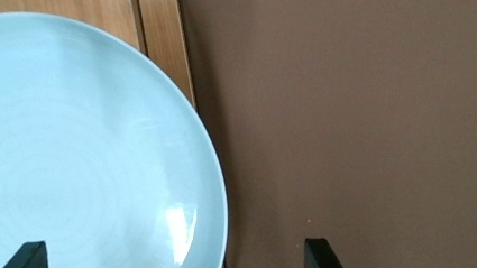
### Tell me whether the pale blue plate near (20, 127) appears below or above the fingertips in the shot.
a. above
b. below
a

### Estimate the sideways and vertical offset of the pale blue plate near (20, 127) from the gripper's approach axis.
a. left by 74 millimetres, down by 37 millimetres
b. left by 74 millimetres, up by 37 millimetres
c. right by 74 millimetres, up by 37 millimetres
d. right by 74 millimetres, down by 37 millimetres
b

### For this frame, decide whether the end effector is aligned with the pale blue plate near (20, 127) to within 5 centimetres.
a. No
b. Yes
a

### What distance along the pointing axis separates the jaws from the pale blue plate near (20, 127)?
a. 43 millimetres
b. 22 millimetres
a

